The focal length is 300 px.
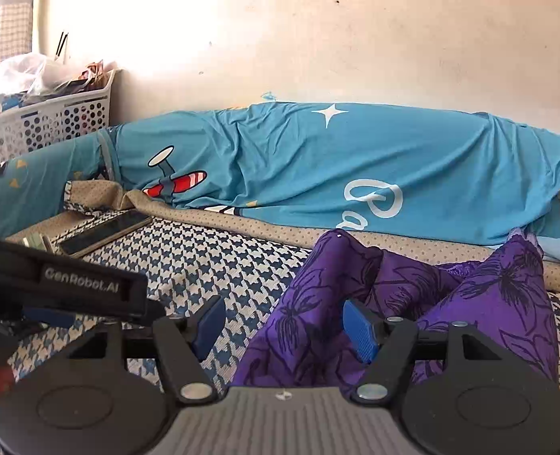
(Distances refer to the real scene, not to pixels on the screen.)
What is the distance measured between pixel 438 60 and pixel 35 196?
74.3cm

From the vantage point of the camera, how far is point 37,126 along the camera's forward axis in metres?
0.495

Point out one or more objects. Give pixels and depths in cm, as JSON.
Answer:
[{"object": "crumpled purple garment", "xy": [402, 308], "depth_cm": 21.3}, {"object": "laundry basket", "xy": [49, 119], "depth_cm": 51.6}, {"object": "wall", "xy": [322, 35], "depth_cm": 40.7}, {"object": "houndstooth mat", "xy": [217, 260], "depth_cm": 36.1}, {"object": "phone", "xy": [107, 231], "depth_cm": 43.6}]

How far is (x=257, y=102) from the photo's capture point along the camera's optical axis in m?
0.511

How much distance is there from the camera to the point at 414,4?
1.040ft

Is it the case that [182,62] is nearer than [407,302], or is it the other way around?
[407,302]

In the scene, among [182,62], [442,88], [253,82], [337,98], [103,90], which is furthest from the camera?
[103,90]

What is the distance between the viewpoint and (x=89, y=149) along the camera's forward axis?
545mm

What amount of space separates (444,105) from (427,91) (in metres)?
0.032

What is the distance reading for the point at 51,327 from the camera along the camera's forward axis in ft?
0.819

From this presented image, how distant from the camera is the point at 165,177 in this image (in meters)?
0.531

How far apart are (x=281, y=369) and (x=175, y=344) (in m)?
0.102

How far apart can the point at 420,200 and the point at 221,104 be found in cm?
41.5

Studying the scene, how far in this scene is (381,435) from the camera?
0.042 meters

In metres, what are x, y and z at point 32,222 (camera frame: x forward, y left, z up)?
(0.444, 0.493, 0.013)

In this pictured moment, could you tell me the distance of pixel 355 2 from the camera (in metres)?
0.357

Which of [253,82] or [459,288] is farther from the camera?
[253,82]

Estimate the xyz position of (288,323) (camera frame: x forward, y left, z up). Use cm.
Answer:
(18.4, -0.5, -6.1)
